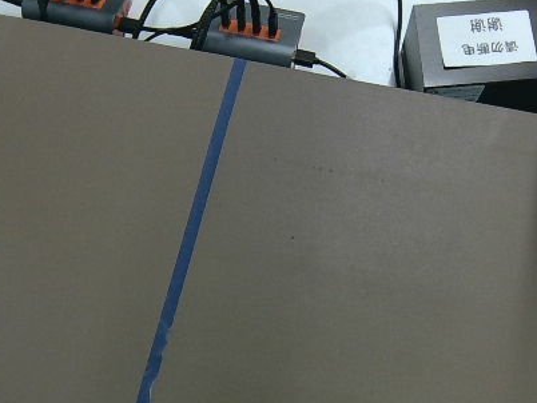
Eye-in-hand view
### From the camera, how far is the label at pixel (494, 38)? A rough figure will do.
0.53 metres

